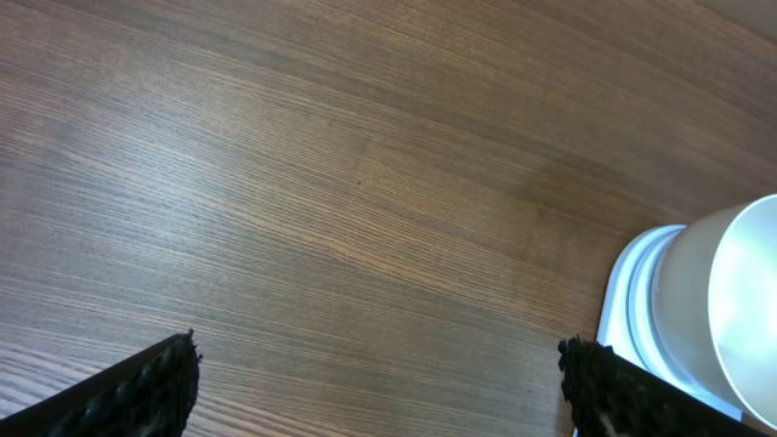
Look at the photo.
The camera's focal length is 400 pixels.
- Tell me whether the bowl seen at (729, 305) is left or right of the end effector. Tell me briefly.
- For the bowl seen at (729, 305), it's right.
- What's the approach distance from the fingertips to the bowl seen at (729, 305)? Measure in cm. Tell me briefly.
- It's 20.5 cm.
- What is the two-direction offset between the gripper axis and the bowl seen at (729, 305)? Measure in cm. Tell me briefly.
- Move the gripper 29.8 cm right and 14.6 cm down.
